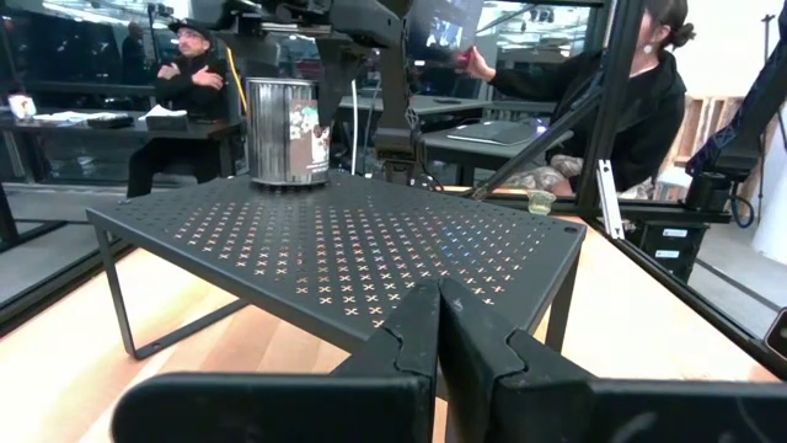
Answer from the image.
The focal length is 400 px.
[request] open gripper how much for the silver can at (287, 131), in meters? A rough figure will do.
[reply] 0.06 m
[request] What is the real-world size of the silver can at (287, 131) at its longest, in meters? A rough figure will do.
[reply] 0.09 m
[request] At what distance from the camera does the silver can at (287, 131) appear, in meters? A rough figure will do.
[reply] 0.34 m
